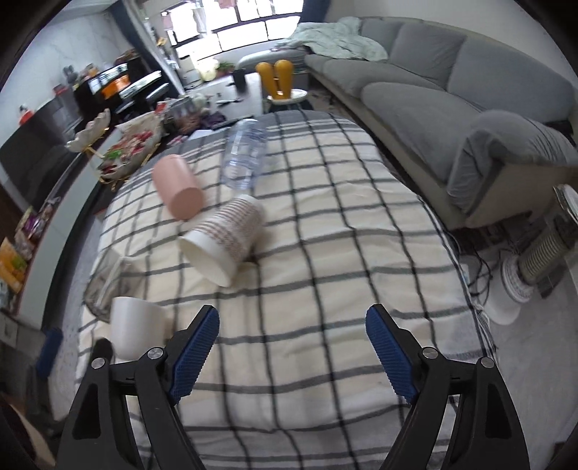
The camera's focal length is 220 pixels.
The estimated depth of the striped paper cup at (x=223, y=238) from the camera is 8.1 inches.
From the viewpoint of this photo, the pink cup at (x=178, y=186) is 10.7 inches away.
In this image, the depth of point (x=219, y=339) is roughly 8.1 inches.
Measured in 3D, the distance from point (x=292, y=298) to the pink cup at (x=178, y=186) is 8.5 inches.
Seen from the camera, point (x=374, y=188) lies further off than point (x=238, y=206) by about 2.2 inches.
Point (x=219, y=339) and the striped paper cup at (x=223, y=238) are 4.1 inches apart.
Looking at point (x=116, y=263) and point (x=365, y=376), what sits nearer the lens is point (x=365, y=376).
